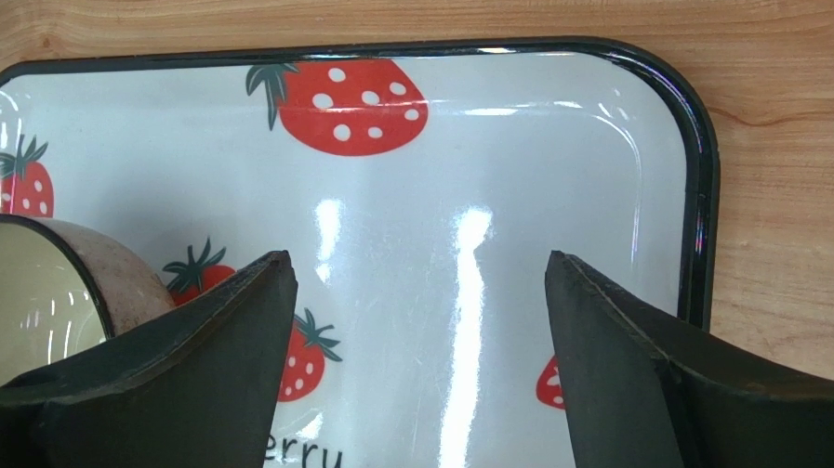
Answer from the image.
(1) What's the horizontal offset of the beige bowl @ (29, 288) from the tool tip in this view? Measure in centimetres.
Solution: left by 16.6
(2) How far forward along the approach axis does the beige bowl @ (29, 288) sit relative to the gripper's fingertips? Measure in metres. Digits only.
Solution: 0.050
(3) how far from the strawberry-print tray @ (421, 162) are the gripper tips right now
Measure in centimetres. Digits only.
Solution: 8.3
